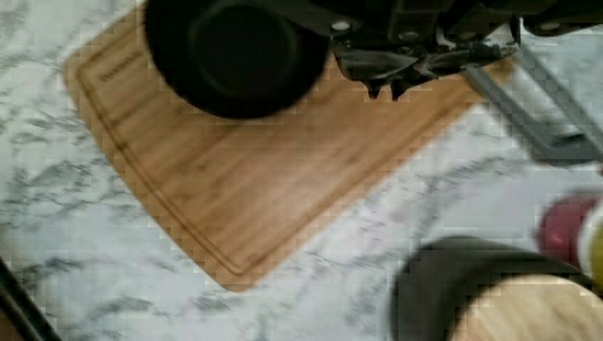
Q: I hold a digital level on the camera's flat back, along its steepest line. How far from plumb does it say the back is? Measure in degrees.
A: 86 deg
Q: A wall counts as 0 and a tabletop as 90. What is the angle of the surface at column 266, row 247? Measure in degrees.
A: 88 deg
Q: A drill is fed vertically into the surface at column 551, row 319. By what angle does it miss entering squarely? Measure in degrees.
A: 3 deg
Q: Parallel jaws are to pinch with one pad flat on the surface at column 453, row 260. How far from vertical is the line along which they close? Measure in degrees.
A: 90 deg
